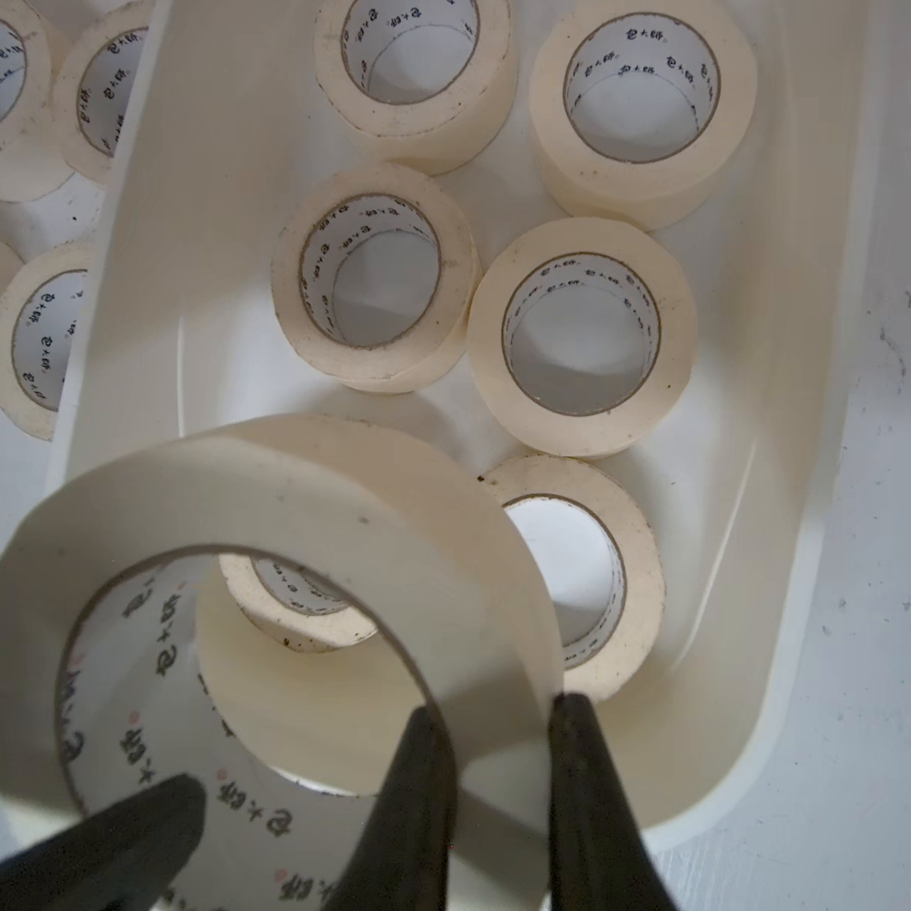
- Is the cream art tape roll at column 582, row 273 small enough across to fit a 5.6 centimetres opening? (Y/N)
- N
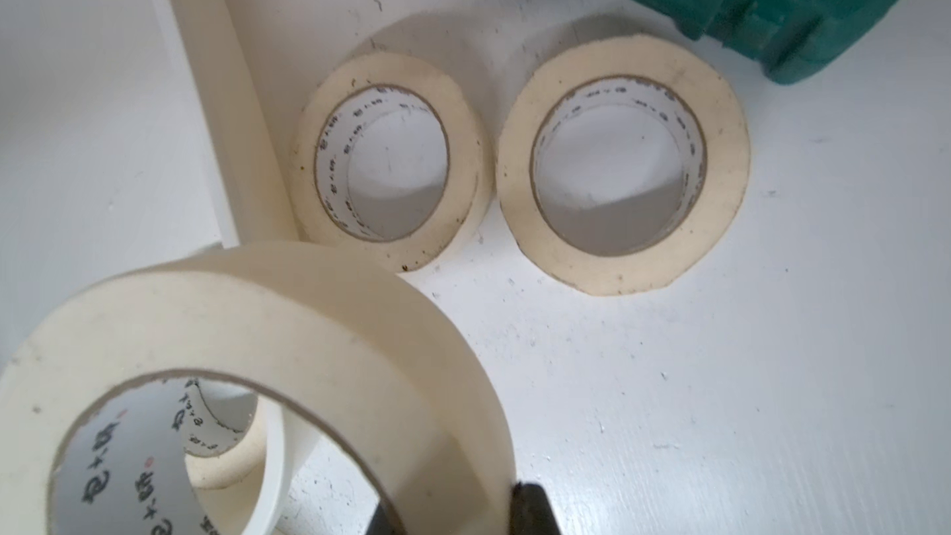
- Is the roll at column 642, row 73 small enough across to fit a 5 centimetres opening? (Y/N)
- N
